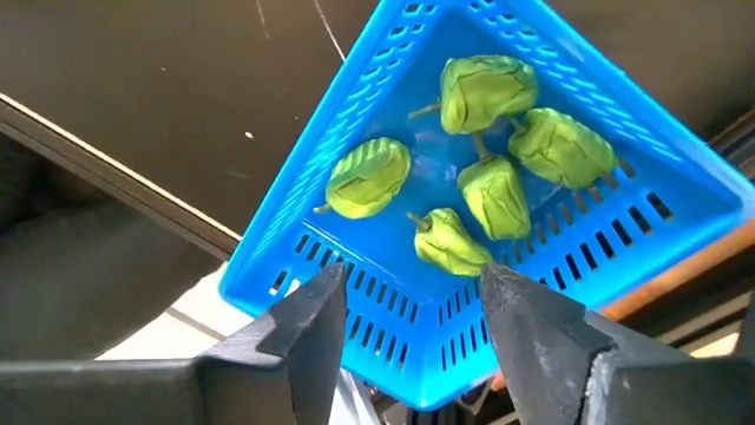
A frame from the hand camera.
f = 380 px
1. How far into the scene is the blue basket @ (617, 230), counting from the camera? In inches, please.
5.5 inches
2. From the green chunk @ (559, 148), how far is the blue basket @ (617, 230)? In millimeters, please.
37 millimeters
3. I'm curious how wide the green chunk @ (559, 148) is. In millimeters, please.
23 millimeters
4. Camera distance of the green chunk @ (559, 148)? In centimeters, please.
14.1 centimeters
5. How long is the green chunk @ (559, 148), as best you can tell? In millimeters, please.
35 millimeters
